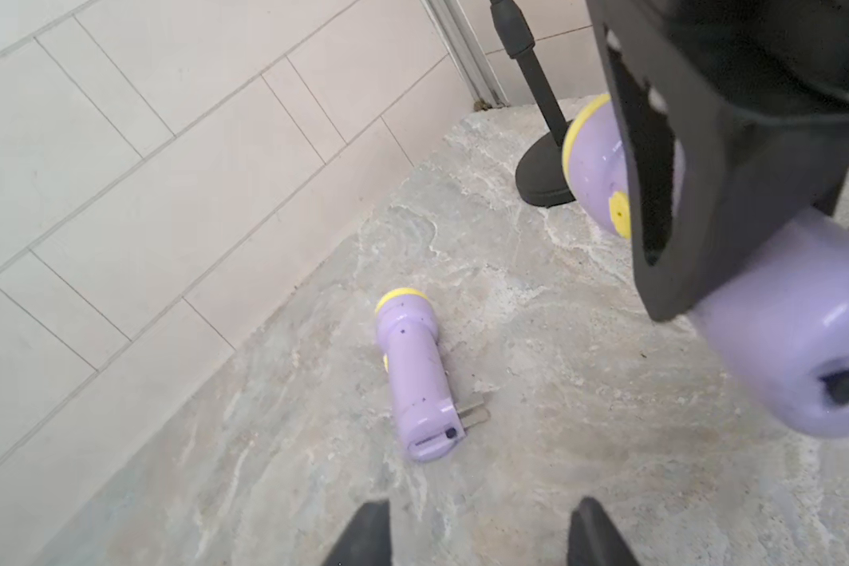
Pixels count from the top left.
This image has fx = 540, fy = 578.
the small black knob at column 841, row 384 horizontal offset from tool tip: right 6.8 centimeters
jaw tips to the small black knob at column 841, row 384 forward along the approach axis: 1.5 centimeters
